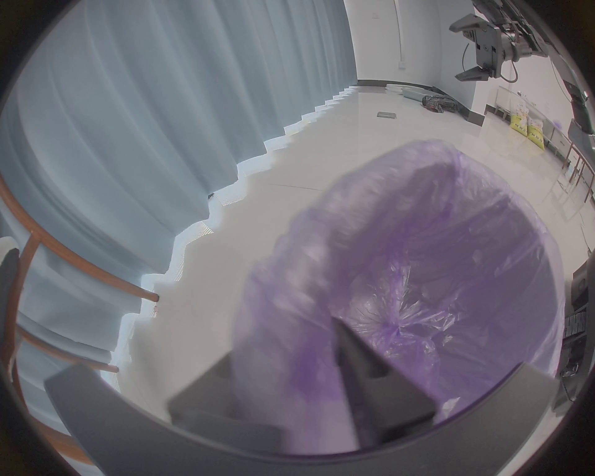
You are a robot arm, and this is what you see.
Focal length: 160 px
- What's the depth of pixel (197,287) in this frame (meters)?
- Close to 0.372 meters.
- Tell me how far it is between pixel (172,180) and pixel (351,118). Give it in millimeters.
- It comes to 953 millimeters.
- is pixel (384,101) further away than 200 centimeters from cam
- nope
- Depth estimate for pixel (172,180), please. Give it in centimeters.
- Roughly 33.7 centimeters from the viewpoint.
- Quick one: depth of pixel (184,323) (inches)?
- It's 12.5 inches away.
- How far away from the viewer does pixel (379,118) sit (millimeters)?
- 726 millimeters, roughly.
